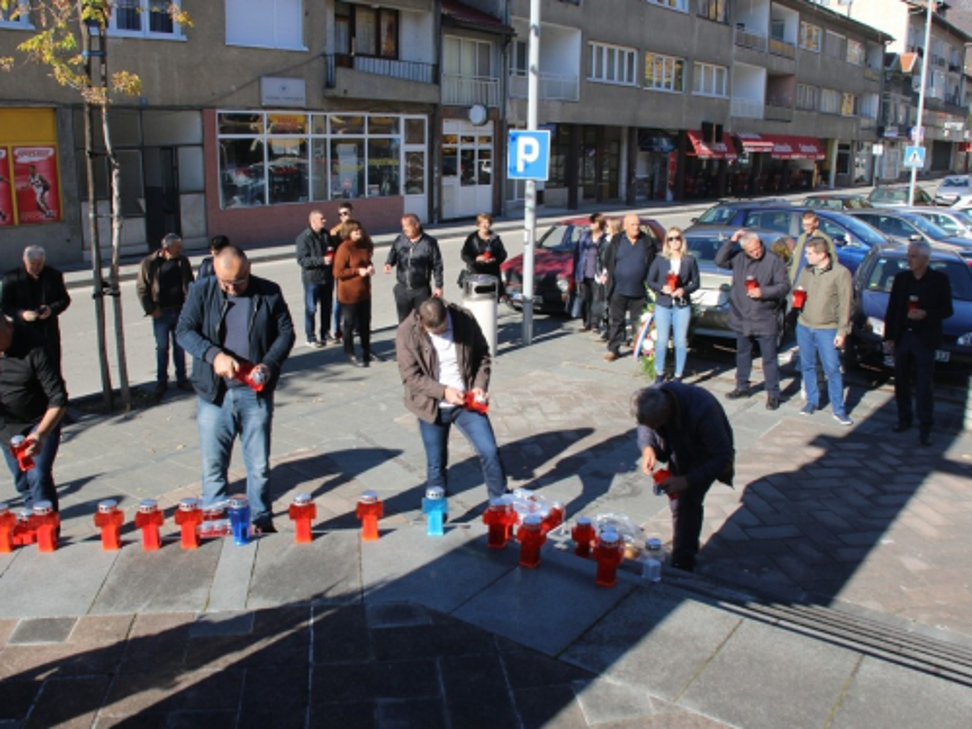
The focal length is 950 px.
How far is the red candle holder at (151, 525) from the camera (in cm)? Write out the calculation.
Edge pixels: (148, 499), (148, 551)
Actual size ≈ 28.7 cm
Size in the image = 551 - 499 = 52 px
Depth = focal length × actual size / size in the image = 950 × 28.7 / 52 = 524.3 cm
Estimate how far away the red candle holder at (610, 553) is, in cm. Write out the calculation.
Edge pixels: (612, 527), (604, 587)
Actual size ≈ 31.1 cm
Size in the image = √((612 - 604)² + (587 - 527)²) = 61 px
Depth = focal length × actual size / size in the image = 950 × 31.1 / 61 = 484.3 cm
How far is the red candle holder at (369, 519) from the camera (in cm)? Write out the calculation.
Edge pixels: (369, 491), (369, 541)
Actual size ≈ 28.8 cm
Size in the image = 541 - 491 = 50 px
Depth = focal length × actual size / size in the image = 950 × 28.8 / 50 = 547.2 cm
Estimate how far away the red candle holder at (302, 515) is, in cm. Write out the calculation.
Edge pixels: (302, 493), (302, 543)
Actual size ≈ 28.5 cm
Size in the image = 543 - 493 = 50 px
Depth = focal length × actual size / size in the image = 950 × 28.5 / 50 = 541.5 cm
